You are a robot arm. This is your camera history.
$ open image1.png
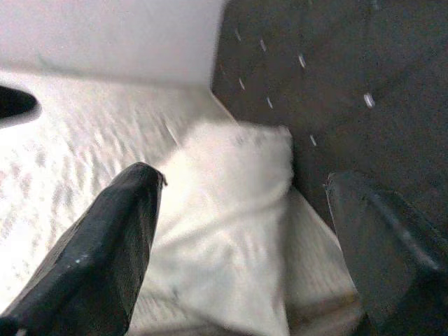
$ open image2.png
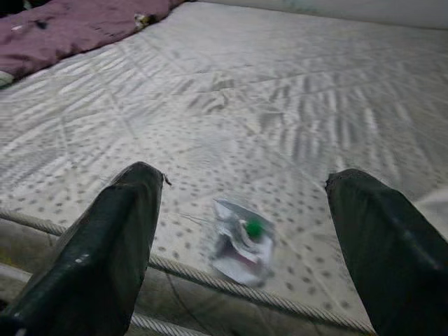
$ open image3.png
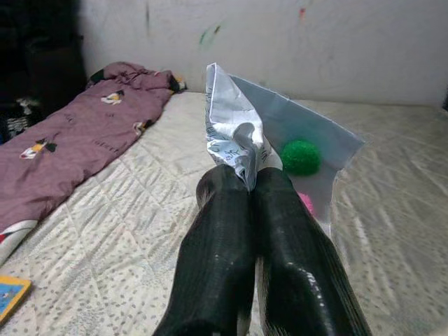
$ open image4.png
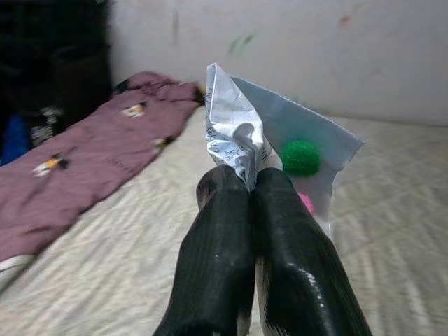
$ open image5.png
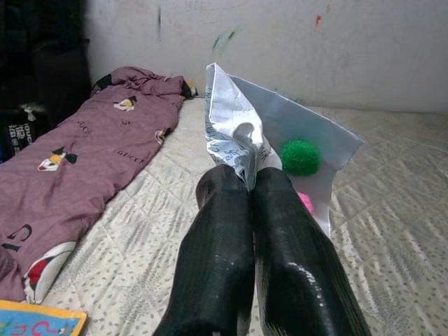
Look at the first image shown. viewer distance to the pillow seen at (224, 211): 49.2 cm
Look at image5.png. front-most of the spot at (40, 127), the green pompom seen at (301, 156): the green pompom seen at (301, 156)
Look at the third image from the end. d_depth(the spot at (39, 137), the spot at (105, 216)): 30.5 cm
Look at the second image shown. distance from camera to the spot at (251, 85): 63.4 cm
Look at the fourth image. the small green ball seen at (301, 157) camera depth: 13.4 cm
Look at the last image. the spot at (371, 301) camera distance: 49.8 cm
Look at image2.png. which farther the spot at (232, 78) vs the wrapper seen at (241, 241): the spot at (232, 78)
